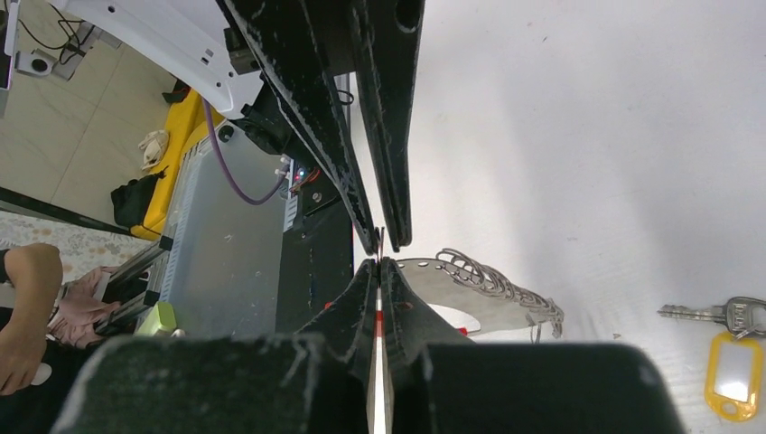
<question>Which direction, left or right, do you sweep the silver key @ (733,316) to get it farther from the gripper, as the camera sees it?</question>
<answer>right</answer>
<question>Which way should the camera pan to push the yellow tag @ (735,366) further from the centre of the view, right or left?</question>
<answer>left</answer>
